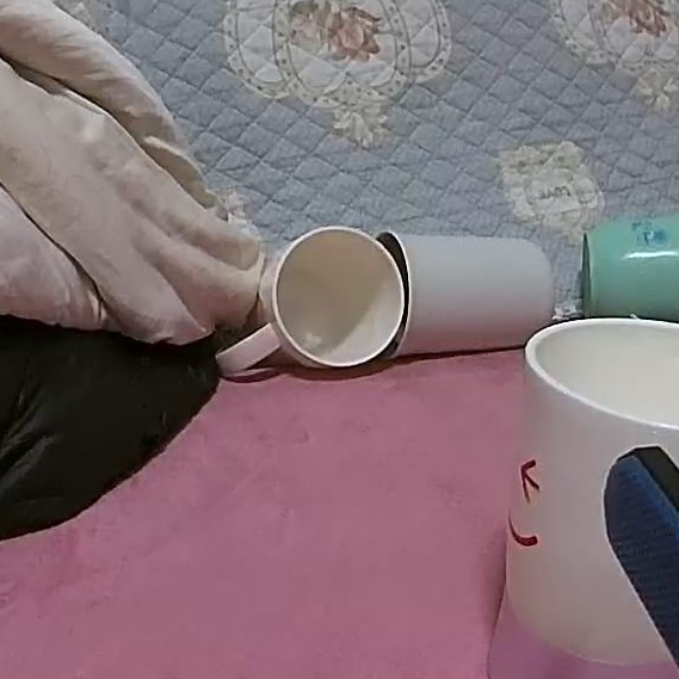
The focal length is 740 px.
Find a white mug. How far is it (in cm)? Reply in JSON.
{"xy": [475, 292], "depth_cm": 44.1}
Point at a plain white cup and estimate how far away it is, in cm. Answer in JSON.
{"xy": [329, 286], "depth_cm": 43.5}
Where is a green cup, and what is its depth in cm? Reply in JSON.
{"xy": [648, 265], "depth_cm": 45.1}
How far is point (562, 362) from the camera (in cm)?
19.2
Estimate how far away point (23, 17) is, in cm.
32.9
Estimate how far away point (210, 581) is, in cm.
24.3
